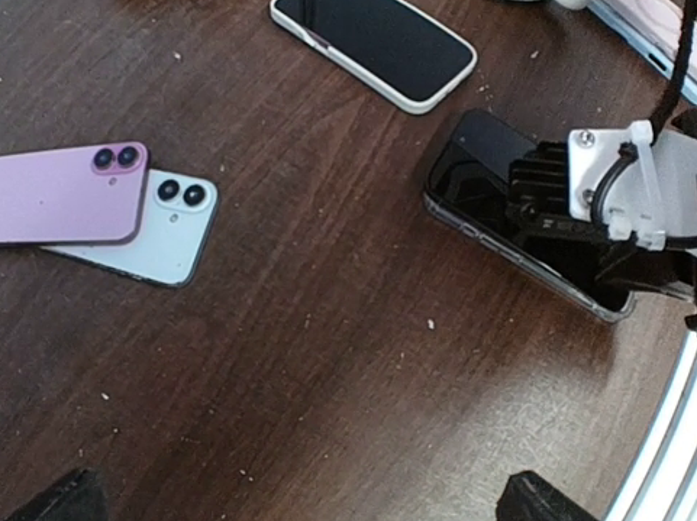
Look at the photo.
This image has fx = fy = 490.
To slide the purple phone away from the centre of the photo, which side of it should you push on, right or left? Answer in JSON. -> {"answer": "right"}
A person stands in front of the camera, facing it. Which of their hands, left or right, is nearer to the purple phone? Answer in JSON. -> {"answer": "right"}
